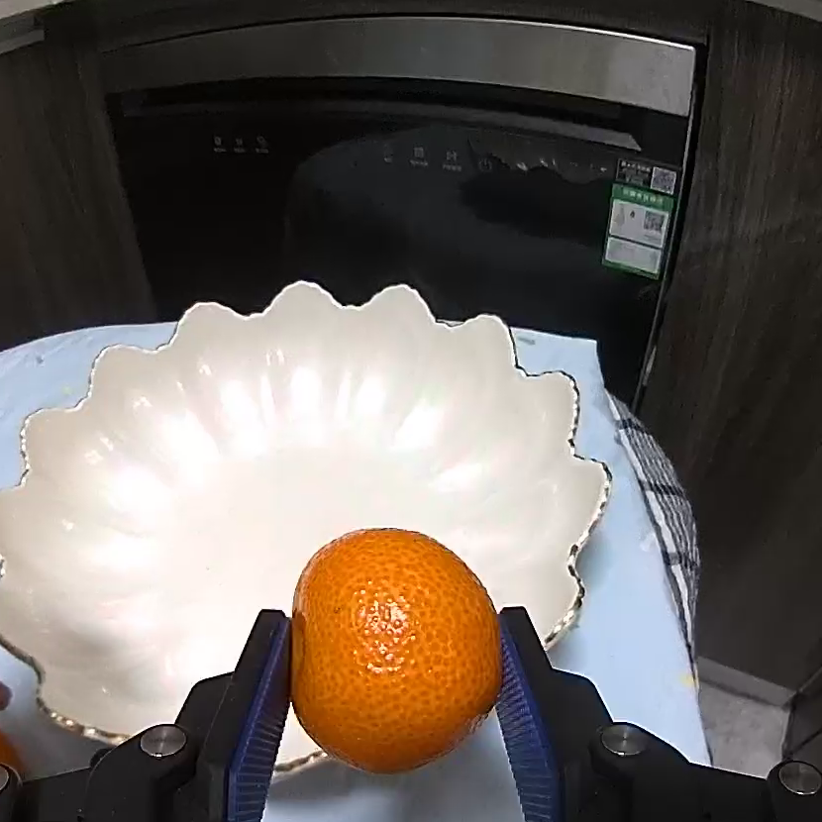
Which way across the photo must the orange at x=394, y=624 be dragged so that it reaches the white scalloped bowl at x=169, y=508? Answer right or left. left
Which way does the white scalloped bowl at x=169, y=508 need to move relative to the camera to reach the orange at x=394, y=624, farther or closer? closer
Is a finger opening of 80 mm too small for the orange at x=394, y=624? No
